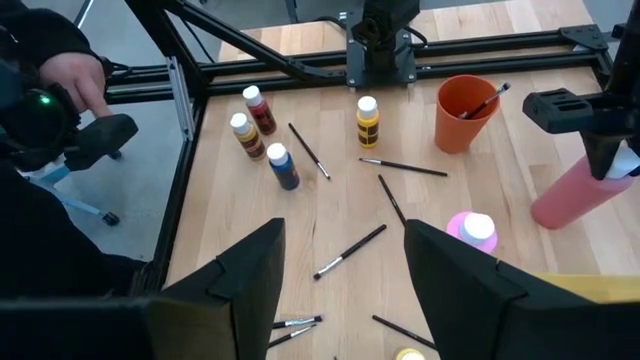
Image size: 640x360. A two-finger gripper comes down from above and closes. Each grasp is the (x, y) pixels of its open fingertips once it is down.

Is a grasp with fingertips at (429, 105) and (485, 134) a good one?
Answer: Yes

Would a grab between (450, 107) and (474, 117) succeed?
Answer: No

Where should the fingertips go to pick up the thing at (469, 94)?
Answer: [[431, 105], [494, 121]]

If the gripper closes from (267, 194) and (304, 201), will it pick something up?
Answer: No

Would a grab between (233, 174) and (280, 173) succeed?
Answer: No

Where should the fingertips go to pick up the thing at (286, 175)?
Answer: [[266, 171], [297, 155]]

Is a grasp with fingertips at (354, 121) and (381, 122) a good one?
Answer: Yes

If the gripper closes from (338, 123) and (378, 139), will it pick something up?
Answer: No

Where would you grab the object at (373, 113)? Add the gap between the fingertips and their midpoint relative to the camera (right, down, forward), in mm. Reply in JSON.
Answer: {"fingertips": [[351, 118], [384, 116]], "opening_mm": 51, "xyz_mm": [76, -93, 501]}

